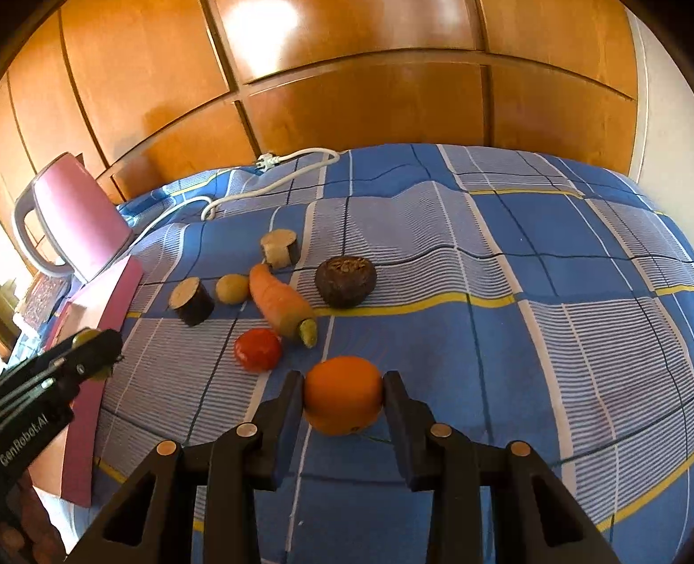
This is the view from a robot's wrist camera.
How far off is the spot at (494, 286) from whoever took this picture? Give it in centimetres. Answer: 17.4 centimeters
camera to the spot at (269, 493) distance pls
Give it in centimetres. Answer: 10.3 centimeters
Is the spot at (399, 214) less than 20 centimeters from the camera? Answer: No
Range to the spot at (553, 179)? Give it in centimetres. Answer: 26.8 centimeters
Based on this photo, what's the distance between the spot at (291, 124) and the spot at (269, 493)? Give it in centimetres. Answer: 46.6 centimeters
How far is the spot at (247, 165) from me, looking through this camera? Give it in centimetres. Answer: 44.1 centimeters
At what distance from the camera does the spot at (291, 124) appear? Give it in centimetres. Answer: 38.7 centimeters
